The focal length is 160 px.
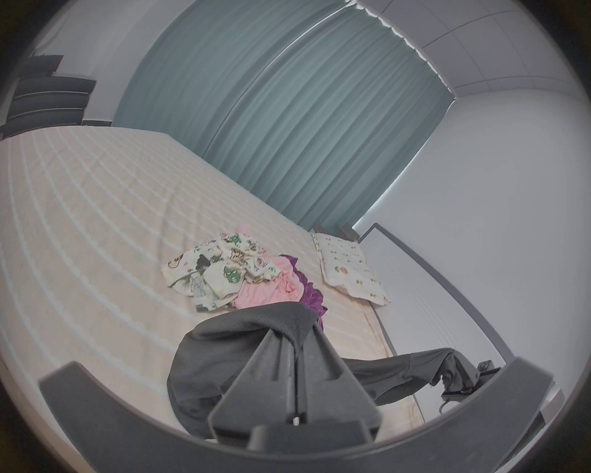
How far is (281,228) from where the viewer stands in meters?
1.036

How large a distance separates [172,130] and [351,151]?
6.115ft

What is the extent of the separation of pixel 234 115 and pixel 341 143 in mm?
1057

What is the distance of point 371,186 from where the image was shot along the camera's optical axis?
155.8 centimetres

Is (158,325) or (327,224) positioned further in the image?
(327,224)

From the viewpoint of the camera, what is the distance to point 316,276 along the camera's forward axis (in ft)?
2.652

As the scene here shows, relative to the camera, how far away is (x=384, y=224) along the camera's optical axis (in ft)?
4.255

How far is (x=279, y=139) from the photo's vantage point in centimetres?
134.7

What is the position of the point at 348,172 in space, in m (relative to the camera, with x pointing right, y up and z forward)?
(0.545, 0.643, 1.497)

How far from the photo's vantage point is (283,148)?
1386 millimetres

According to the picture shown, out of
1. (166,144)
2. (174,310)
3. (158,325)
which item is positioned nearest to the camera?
(158,325)

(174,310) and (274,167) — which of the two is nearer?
(174,310)

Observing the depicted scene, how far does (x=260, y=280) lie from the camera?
1.354 feet

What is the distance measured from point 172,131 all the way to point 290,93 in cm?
126.3

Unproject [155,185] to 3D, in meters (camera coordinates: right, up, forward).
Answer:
(-0.536, 0.195, 0.479)

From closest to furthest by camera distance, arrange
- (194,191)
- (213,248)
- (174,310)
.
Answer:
(174,310) < (213,248) < (194,191)

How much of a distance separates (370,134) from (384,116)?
25.8 centimetres

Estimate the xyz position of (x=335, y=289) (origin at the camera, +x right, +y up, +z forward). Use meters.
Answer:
(0.216, -0.280, 0.820)

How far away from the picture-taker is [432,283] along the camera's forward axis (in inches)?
26.18

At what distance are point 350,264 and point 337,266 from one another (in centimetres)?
13.2

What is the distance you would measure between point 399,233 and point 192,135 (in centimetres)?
208.0

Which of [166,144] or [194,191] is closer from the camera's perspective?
[194,191]

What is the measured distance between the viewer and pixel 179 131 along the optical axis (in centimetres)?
124.0
